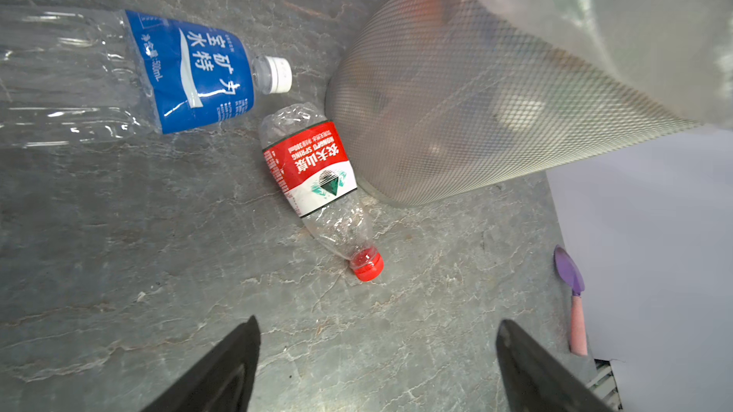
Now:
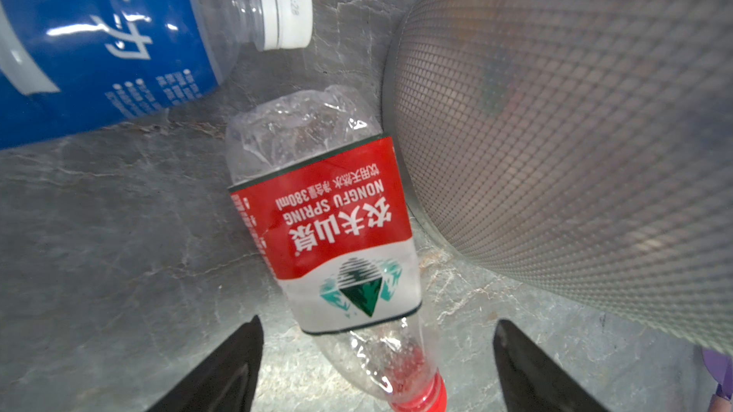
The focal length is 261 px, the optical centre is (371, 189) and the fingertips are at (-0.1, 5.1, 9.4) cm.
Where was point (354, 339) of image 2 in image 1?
[329, 212]
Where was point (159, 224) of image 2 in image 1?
[221, 178]
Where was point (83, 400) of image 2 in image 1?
[192, 263]
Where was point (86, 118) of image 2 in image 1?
[206, 119]
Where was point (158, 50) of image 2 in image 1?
[238, 91]
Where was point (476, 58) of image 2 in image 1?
[364, 89]
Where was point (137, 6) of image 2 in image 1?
[234, 75]
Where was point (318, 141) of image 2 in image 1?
[304, 123]
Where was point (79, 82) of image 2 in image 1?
[210, 103]
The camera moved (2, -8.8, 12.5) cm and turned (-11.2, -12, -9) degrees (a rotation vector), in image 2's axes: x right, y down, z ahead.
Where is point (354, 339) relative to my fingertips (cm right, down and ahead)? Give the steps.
Same point in image 1: (329, 212)
Lens distortion: small
Without the rotation = (329, 212) rotated by (11.2, 12, 9) degrees = (385, 158)
Shift in y = 158 - 339 = -181 px
Pixels from centre = 158 - 189 = -31 px
Depth = (focal length × move down - pixels from centre × move ahead) / shift = (261 × (-8.8) - (-31) × 12.5) / (-181) = (-2296.8 - (-387.5)) / (-181) = -1909.3 / (-181) = 10.5 cm
Right of the camera ≈ -0.7 cm
Down from the camera ≈ 5.6 cm
From the fingertips = (right, down, depth) - fingertips = (-0.7, 5.6, 10.5) - (-0.1, 5.1, 9.4) = (-0.6, 0.5, 1.1) cm
Is that point where the fingertips would close? maybe
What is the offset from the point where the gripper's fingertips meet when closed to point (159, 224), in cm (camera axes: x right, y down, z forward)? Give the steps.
Same point in image 1: (221, 178)
Lens distortion: small
Without the rotation = (221, 178) rotated by (11.2, 12, 9) degrees = (290, 111)
Shift in x = 290 - 159 = 131 px
Pixels from centre = 290 - 371 = -81 px
Depth = (focal length × move right - pixels from centre × move ahead) / shift = (261 × 2 - (-81) × 12.5) / 131 = (522 - (-1012.5)) / 131 = 1534.5 / 131 = 11.7 cm
Right of the camera = (x - centre x) × depth / focal length = (159 - 371) × 11.7 / 261 = -9.5 cm
Down from the camera = (y - centre y) × depth / focal length = (224 - 189) × 11.7 / 261 = 1.6 cm
From the fingertips = (right, down, depth) - fingertips = (-9.5, 1.6, 11.7) - (-0.1, 5.1, 9.4) = (-9.4, -3.5, 2.3) cm
Is that point where the fingertips would close? no
